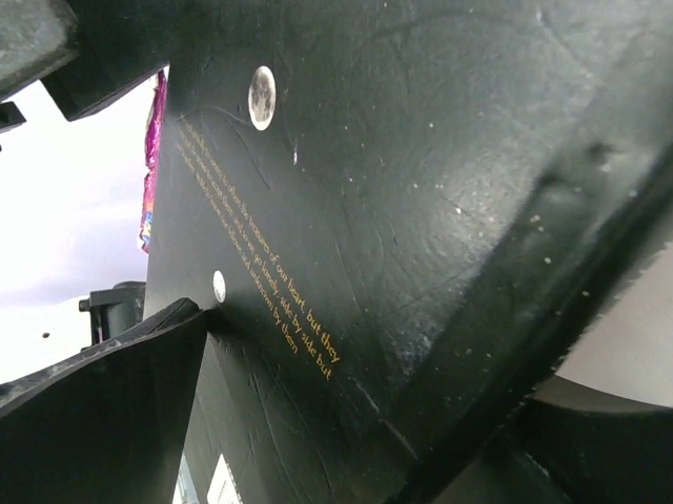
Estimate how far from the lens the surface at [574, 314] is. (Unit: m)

Maybe 0.050 metres.

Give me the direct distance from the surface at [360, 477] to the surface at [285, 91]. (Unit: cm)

The distance is about 7.3 centimetres.

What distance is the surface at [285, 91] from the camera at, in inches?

About 3.5 inches.

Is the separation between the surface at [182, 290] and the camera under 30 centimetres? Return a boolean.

true

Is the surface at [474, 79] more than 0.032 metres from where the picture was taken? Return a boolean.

true

